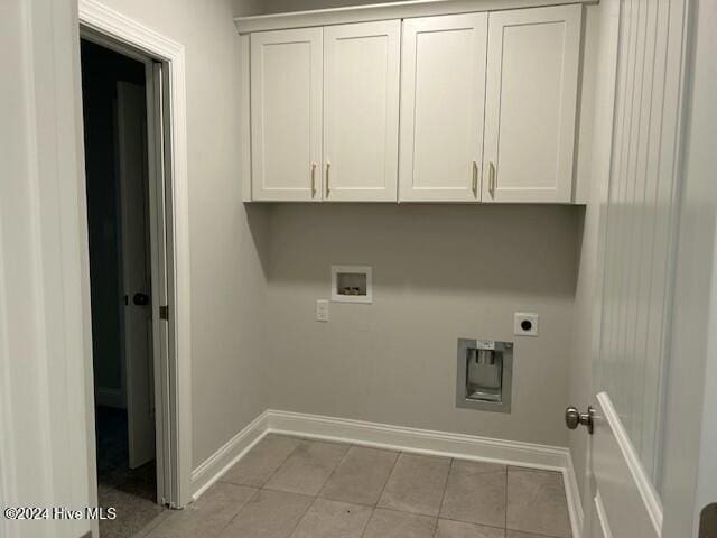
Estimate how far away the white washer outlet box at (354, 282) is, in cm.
313.3
